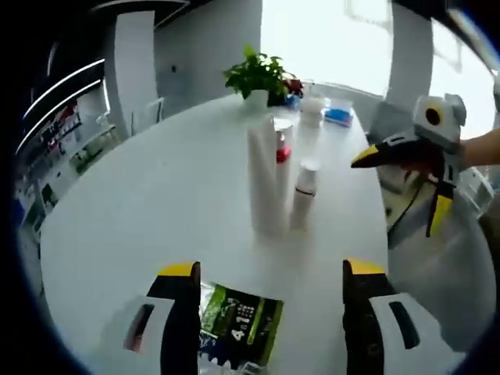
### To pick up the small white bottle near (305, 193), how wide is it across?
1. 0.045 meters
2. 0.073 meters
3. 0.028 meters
3

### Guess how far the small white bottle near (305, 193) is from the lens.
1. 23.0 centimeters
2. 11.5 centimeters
1

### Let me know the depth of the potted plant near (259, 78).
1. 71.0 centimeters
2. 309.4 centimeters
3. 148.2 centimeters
1

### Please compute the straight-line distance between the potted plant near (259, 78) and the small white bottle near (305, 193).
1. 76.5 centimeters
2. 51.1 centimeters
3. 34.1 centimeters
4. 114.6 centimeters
1

